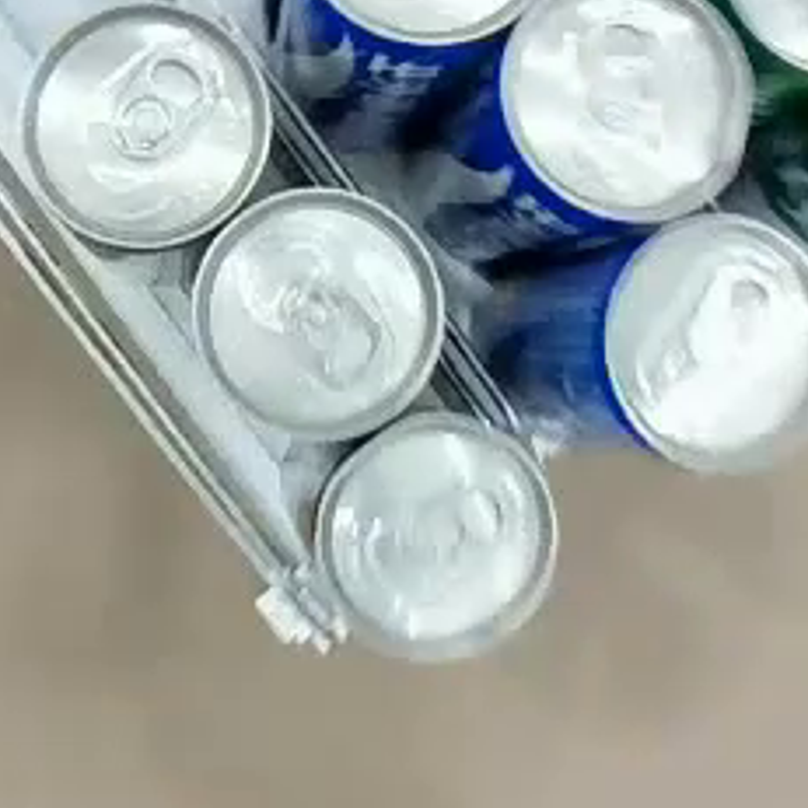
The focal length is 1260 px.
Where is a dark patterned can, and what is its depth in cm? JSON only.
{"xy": [610, 120], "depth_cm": 24.0}
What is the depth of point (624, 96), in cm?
23.9
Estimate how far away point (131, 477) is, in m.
0.384
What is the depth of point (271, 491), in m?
0.382
